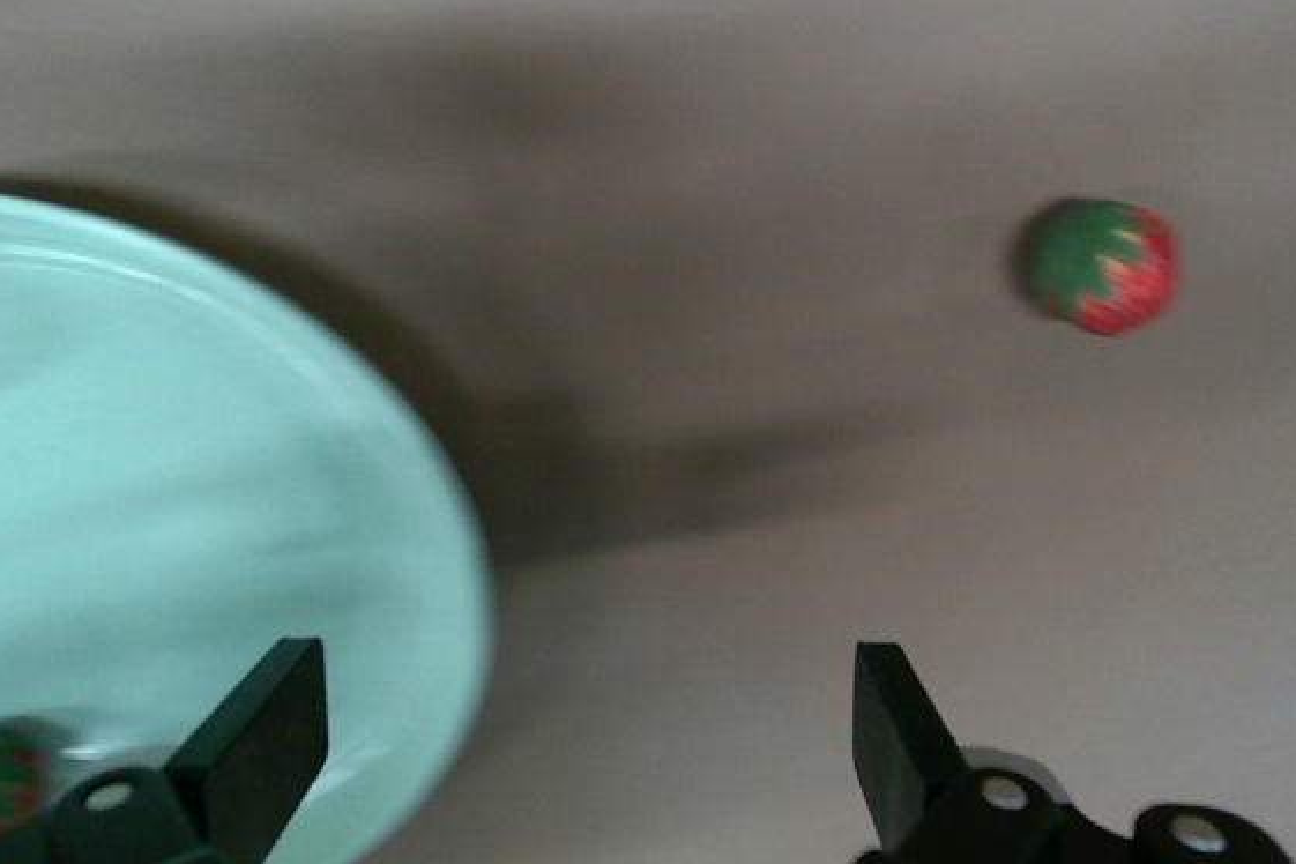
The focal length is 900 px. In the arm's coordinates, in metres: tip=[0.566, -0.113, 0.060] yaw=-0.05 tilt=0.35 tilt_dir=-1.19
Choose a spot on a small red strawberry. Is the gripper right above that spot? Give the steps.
Small red strawberry: at (1105, 264)
Where the gripper would land: (566, 463)
Error right in the image: about 0.130 m
Error up in the image: about 0.049 m
Image right, in the arm's axes = (cos(yaw), sin(yaw)) = (cos(-0.05), sin(-0.05)) = (0.999, -0.050)
Image up, in the arm's axes = (-sin(yaw), cos(yaw)) = (0.050, 0.999)
Move = error right * image right + error up * image up = 0.130 * (0.999, -0.050) + 0.049 * (0.050, 0.999) = (0.132, 0.042) m
Goal = tip + move = (0.566, -0.113) + (0.132, 0.042) = (0.698, -0.071) m
Length of the move = sqrt(0.132^2 + 0.042^2) = 0.139 m
Lined up (within 0.02 m)? 0.139 >= 0.02, so no
